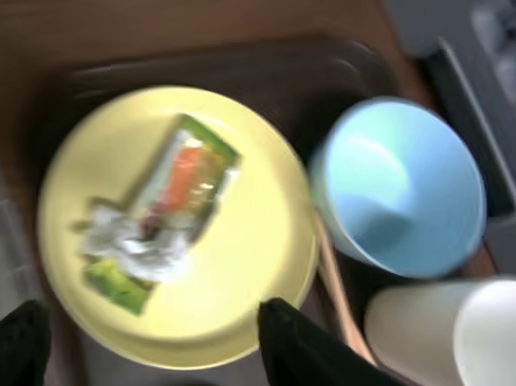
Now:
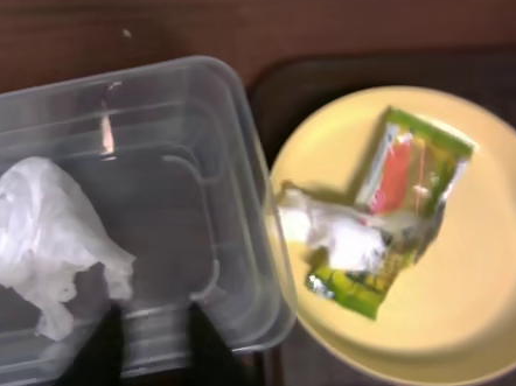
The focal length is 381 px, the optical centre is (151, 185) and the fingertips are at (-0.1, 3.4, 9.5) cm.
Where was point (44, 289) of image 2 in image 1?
out of view
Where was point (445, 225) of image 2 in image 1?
[217, 221]
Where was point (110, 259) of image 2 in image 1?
out of view
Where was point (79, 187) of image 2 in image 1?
out of view
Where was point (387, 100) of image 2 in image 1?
[164, 102]
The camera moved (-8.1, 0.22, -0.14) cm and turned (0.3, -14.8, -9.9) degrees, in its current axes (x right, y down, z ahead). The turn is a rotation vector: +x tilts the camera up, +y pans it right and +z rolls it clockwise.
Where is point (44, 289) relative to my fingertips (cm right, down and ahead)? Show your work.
Same point in image 1: out of view, so can't triangulate
Depth by eye ≈ 24.1 cm
Right of the camera = (x - centre x) × depth / focal length = (44 - 151) × 24.1 / 381 = -6.8 cm
Down from the camera = (y - centre y) × depth / focal length = (289 - 185) × 24.1 / 381 = 6.6 cm
Offset = (right, down, depth) - fingertips = (-6.8, 6.6, 24.1) - (-0.1, 3.4, 9.5) = (-6.7, 3.2, 14.6) cm
If I closed now, would that point be between the fingertips? no
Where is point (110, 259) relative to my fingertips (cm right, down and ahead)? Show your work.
Same point in image 1: out of view, so can't triangulate
Depth by eye ≈ 24.2 cm
Right of the camera = (x - centre x) × depth / focal length = (110 - 151) × 24.2 / 381 = -2.6 cm
Down from the camera = (y - centre y) × depth / focal length = (259 - 185) × 24.2 / 381 = 4.7 cm
Offset = (right, down, depth) - fingertips = (-2.6, 4.7, 24.2) - (-0.1, 3.4, 9.5) = (-2.5, 1.3, 14.7) cm
If I closed now, would that point be between the fingertips? no
